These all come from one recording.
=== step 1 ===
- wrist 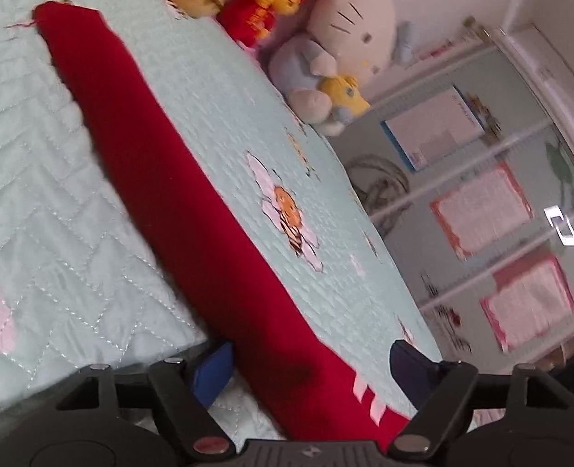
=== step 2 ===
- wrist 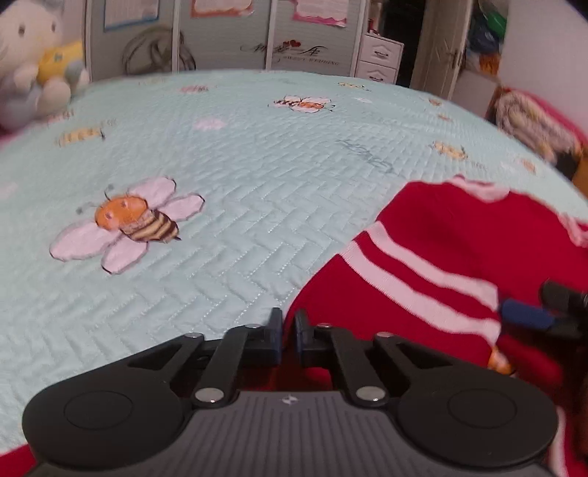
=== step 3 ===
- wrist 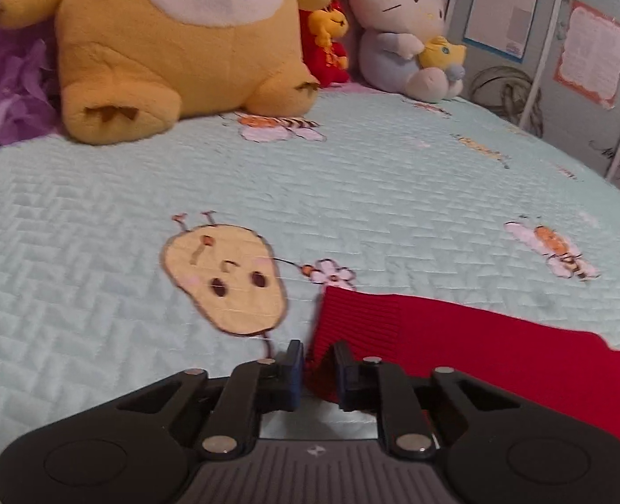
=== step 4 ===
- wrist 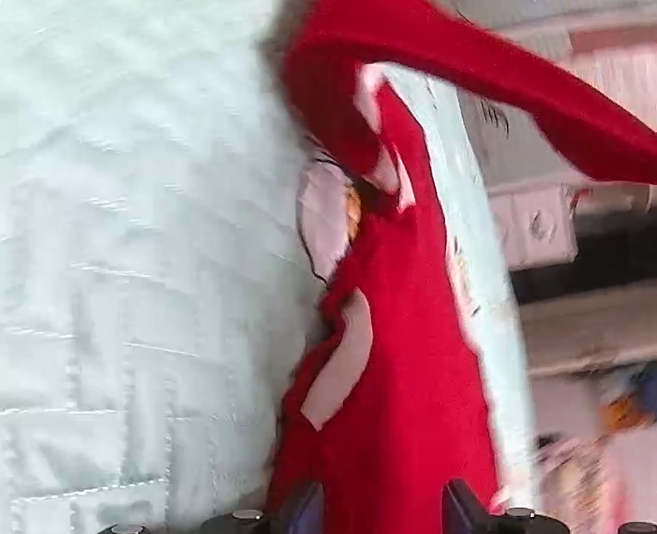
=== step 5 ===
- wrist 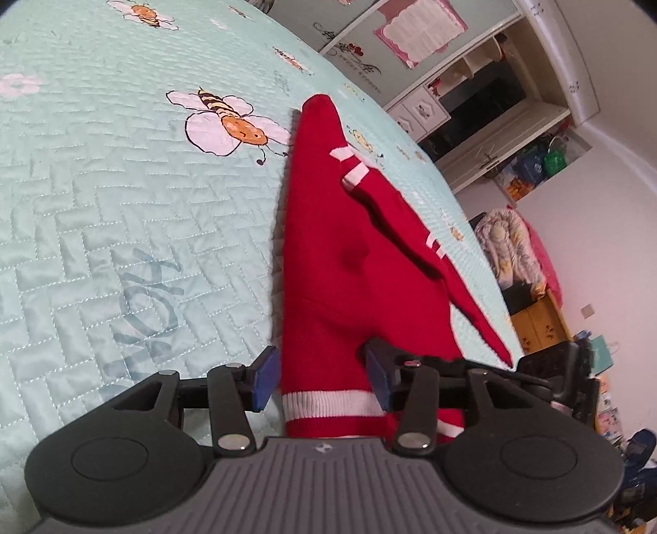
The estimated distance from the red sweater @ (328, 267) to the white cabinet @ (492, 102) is 428.7 centimetres.
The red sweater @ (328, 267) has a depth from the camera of 25.4 centimetres.
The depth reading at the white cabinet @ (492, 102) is 309.5 centimetres.
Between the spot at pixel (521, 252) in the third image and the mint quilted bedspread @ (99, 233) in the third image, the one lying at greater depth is the spot at pixel (521, 252) in the third image.
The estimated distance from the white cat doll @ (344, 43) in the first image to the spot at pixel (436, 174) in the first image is 140.4 centimetres.
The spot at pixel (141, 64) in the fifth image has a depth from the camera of 23.5 centimetres.
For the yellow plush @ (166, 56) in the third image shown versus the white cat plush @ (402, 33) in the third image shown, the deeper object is the white cat plush.
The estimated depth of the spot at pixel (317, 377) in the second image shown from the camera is 11.7 centimetres.
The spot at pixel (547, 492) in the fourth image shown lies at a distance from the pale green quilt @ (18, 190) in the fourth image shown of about 198.1 centimetres.
